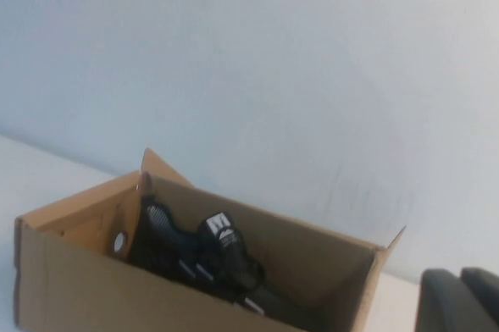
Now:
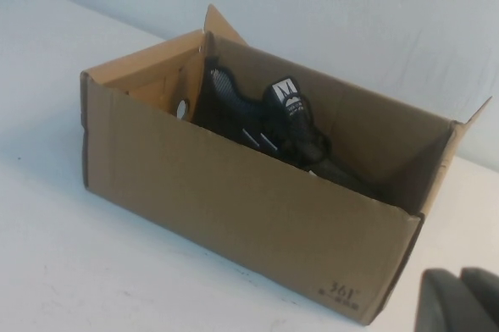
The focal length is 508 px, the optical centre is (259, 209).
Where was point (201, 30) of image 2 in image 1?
[138, 171]
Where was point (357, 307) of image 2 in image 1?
out of view
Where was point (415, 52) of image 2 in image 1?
[337, 182]
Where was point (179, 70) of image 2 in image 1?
[116, 207]
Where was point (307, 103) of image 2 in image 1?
[240, 235]
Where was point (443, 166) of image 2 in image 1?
[366, 292]
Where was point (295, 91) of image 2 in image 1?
[228, 224]
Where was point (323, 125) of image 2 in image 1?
[256, 253]
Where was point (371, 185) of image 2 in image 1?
[306, 308]
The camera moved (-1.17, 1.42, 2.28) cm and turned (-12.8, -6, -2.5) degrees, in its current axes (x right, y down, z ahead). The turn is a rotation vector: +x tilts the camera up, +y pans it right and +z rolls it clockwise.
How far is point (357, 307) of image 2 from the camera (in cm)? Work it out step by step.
Same point in image 1: out of view, so can't triangulate
Depth by eye ≈ 43.8 cm
